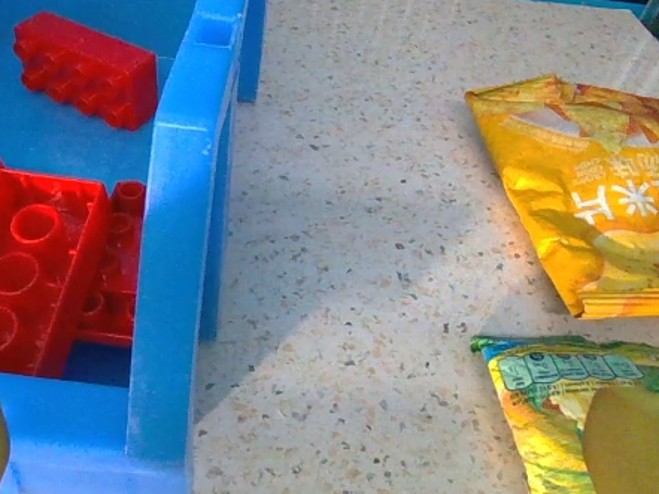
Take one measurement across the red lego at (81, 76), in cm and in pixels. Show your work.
Physical span ≈ 3.4 cm
Opposite edges: (72, 102), (99, 32)
Span in pixels = √((99 - 72)² + (102 - 32)²) = 75 px
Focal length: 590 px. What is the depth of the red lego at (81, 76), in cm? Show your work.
Distance = focal length × physical span / span in pixels = 590 × 3.4 / 75 = 26.7 cm
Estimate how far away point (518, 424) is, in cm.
17.3
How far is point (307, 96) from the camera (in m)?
0.304
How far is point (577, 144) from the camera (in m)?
0.254
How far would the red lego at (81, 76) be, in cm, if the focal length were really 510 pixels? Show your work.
Distance = focal length × physical span / span in pixels = 510 × 3.4 / 75 = 23.1 cm
